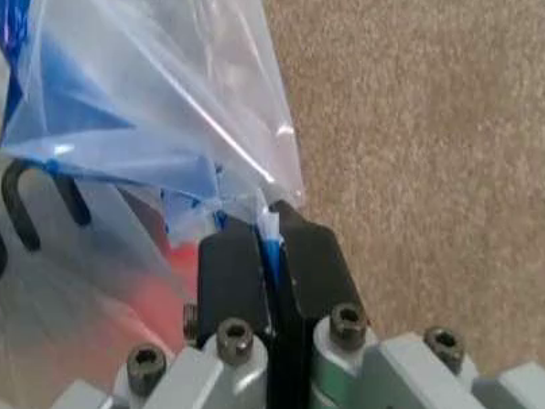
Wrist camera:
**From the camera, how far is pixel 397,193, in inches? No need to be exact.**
That's 16in.

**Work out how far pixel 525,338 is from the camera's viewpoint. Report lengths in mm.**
355mm, roughly.

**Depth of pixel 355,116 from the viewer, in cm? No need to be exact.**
Close to 42cm.

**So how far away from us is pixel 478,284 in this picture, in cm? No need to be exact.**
It's roughly 37cm from the lens.

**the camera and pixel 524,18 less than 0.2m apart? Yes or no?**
no

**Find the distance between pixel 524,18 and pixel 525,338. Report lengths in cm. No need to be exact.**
It comes to 22cm.

